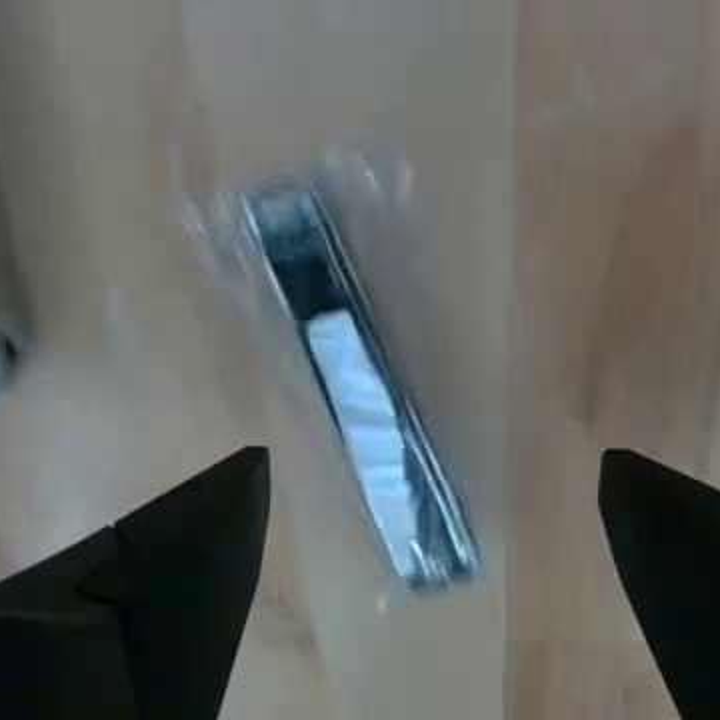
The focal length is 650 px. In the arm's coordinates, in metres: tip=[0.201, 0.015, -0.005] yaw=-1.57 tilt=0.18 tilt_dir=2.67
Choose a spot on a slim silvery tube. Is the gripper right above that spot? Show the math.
Slim silvery tube: pixel (359, 445)
Where the gripper would land: (440, 449)
Offset right in the picture: about -0.014 m
Offset up in the picture: about 0.001 m
Picture right, in the arm's axes = (cos(yaw), sin(yaw)) = (cos(-1.57), sin(-1.57)) = (0.001, -1.000)
Picture up, in the arm's axes = (-sin(yaw), cos(yaw)) = (1.000, 0.001)
Move = offset right * picture right + offset up * picture up = -0.014 * (0.001, -1.000) + 0.001 * (1.000, 0.001) = (0.001, 0.014) m
New position = tip + move = (0.201, 0.015) + (0.001, 0.014) = (0.202, 0.029) m
Distance to move = sqrt(0.001^2 + 0.014^2) = 0.014 m
Lined up (within 0.02 m)? 0.014 < 0.02, so yes
